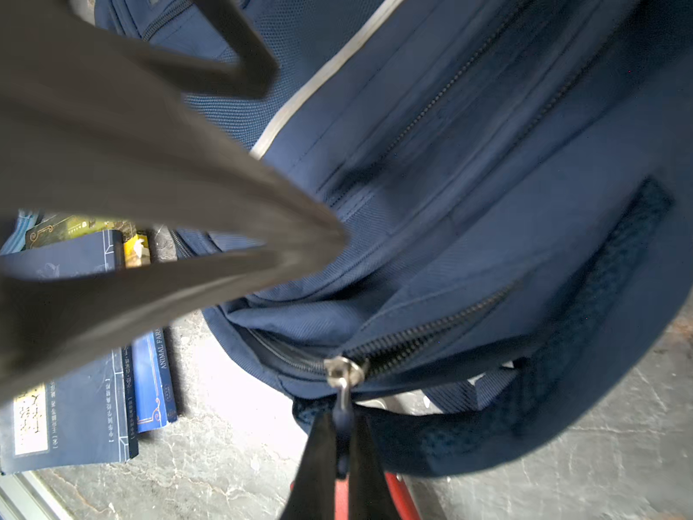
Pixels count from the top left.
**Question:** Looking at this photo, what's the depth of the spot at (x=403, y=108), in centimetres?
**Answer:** 11.7 cm

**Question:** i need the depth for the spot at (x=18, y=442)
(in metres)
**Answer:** 0.257 m

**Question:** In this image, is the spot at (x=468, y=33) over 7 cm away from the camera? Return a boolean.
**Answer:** true

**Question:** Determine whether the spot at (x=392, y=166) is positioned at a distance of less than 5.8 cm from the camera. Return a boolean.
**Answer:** false

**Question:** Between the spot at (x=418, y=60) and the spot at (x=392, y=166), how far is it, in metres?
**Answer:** 0.038 m

